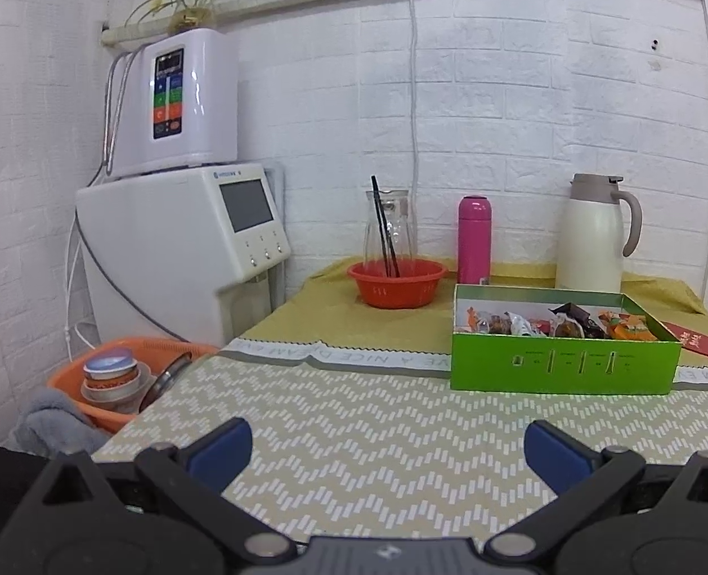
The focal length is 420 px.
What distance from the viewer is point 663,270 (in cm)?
72.3

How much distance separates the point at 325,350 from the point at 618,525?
53.6 cm

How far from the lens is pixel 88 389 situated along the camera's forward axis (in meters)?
0.658

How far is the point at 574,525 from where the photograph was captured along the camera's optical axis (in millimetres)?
57

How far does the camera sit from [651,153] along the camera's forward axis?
26.55 inches

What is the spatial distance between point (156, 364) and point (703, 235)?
120.9 cm

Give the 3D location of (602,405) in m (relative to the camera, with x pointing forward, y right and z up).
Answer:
(0.392, 0.274, -0.128)

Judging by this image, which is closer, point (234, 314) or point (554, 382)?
point (554, 382)

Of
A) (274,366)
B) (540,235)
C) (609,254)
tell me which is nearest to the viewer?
(274,366)

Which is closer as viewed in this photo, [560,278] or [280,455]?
[280,455]

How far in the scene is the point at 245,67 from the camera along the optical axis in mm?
873

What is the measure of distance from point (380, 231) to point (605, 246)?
1.347 ft

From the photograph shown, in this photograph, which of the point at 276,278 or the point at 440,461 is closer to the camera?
the point at 440,461

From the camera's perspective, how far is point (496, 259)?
2.732ft

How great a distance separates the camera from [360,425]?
39.8 cm

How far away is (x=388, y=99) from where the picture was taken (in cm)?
81.2

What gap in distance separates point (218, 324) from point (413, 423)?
0.501m

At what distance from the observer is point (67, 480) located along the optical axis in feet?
0.233

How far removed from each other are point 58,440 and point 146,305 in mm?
374

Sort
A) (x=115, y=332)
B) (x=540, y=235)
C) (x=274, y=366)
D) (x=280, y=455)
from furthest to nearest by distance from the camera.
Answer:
(x=115, y=332)
(x=540, y=235)
(x=274, y=366)
(x=280, y=455)

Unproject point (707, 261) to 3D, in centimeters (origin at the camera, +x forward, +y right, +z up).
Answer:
(68.2, 77.2, 7.7)

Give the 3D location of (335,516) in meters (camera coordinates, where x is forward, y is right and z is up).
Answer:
(0.280, -0.017, -0.170)

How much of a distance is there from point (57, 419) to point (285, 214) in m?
0.641
